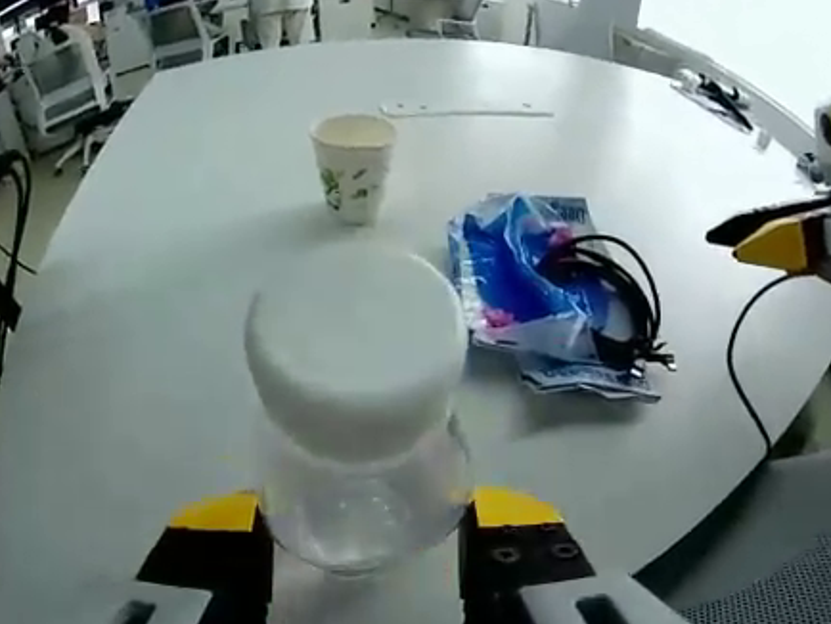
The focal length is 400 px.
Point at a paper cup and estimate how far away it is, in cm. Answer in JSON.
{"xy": [364, 159], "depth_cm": 29.4}
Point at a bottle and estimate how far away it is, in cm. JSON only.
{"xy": [364, 399], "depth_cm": 5.0}
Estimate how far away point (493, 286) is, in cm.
27.2
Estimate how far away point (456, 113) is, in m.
0.534
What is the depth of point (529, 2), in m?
2.594
